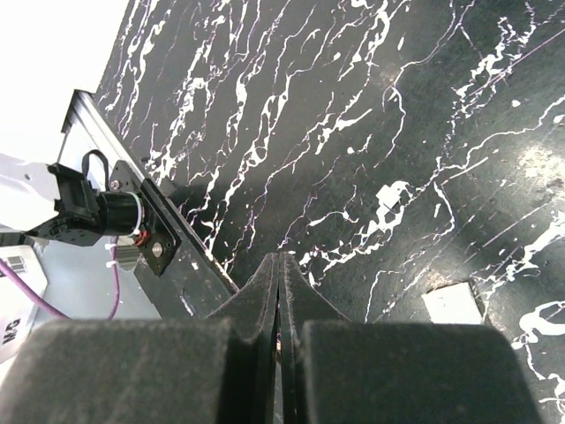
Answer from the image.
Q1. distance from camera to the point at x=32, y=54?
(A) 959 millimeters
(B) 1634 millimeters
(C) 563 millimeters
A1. C

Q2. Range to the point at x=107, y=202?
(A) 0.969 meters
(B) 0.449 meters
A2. B

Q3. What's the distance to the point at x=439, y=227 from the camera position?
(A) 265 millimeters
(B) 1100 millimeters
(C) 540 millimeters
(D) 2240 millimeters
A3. A

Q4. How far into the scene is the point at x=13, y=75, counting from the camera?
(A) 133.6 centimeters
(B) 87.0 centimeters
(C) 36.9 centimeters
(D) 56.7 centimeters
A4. D

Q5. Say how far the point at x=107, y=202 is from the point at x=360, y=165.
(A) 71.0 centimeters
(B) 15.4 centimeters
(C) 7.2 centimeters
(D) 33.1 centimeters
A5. D

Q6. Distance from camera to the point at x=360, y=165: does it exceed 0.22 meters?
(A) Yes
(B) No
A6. A

